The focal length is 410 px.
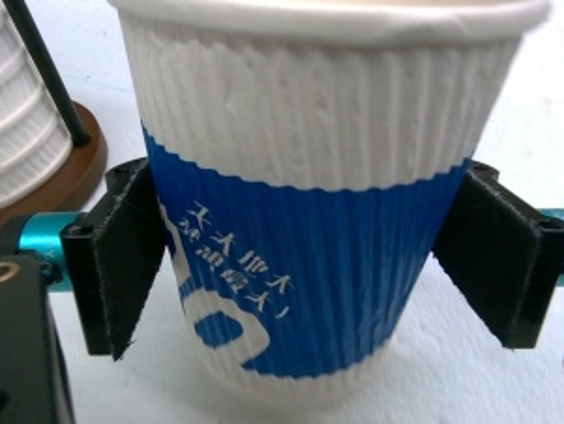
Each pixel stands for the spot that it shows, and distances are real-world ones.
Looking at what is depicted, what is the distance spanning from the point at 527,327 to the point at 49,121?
0.172 metres

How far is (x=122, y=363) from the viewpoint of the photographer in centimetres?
12.4

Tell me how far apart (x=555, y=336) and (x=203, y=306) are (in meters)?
0.110

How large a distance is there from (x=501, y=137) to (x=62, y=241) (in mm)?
185

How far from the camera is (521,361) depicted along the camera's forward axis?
0.403ft

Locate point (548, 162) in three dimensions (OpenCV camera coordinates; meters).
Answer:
(0.113, -0.021, 0.177)

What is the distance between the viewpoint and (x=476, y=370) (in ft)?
0.398

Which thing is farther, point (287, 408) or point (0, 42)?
point (0, 42)

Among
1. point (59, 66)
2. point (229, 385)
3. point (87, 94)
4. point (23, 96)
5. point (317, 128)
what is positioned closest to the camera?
point (317, 128)

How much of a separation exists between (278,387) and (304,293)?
1.03 inches

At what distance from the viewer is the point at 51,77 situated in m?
0.152

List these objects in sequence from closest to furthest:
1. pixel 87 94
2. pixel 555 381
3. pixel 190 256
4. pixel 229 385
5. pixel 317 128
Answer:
pixel 317 128
pixel 190 256
pixel 229 385
pixel 555 381
pixel 87 94

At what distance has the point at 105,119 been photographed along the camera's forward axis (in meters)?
0.208

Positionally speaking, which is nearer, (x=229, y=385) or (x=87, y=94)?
(x=229, y=385)

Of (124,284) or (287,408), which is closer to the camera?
(124,284)

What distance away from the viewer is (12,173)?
0.488ft

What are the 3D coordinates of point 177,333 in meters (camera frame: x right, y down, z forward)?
(-0.034, 0.039, 0.130)

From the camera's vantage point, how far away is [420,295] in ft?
0.451

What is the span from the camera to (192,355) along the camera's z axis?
0.125 metres

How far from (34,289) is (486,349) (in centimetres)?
12.2

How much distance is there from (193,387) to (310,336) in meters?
0.058

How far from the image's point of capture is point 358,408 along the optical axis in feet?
0.377

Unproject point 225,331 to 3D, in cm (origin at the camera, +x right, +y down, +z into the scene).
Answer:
(-1.2, 2.5, 8.4)
